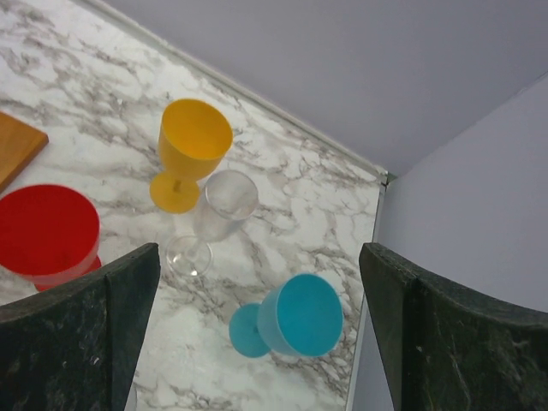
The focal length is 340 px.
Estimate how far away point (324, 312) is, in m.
0.38
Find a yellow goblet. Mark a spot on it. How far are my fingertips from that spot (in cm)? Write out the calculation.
Where the fingertips would meet: pixel (260, 248), depth ≈ 14.9 cm
Yellow goblet: pixel (194, 141), depth ≈ 43.7 cm
Ahead = object depth − fingertip depth = 43.7 − 14.9 = 28.8 cm
Right of the fingertips ≈ -9.8 cm
Down from the fingertips ≈ -10.3 cm
Straight-line distance = √(ahead² + right² + down²) = √(28.8² + (-9.8)² + (-10.3)²) = 32.1 cm
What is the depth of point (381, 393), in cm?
48.9
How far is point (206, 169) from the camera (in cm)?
40.2
